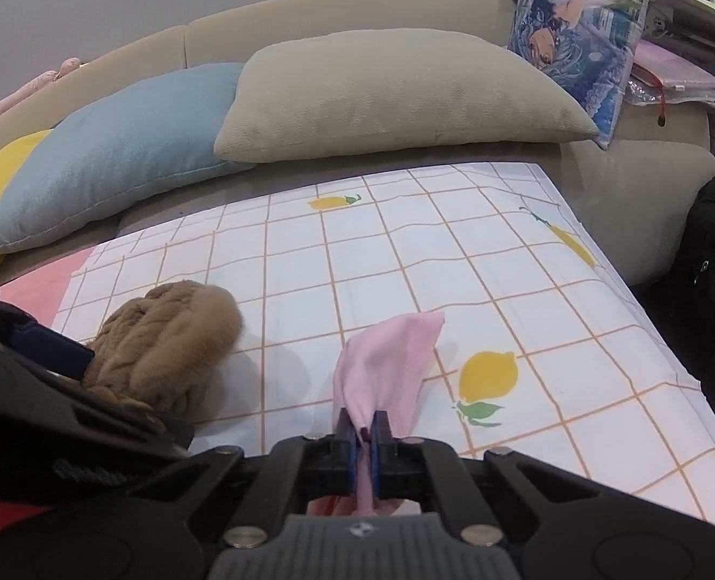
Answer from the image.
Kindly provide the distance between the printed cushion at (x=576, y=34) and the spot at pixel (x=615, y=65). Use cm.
8.3 cm
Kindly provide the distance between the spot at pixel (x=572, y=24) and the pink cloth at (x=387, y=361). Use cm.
66.6 cm
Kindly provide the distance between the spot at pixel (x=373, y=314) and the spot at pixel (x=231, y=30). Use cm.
107.9 cm
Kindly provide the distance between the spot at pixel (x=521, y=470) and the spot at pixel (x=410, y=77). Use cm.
44.7 cm
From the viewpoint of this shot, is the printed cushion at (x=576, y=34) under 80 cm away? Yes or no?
yes
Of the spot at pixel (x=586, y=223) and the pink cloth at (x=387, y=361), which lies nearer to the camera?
the pink cloth at (x=387, y=361)
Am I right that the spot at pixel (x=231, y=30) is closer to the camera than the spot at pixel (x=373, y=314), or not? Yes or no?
no
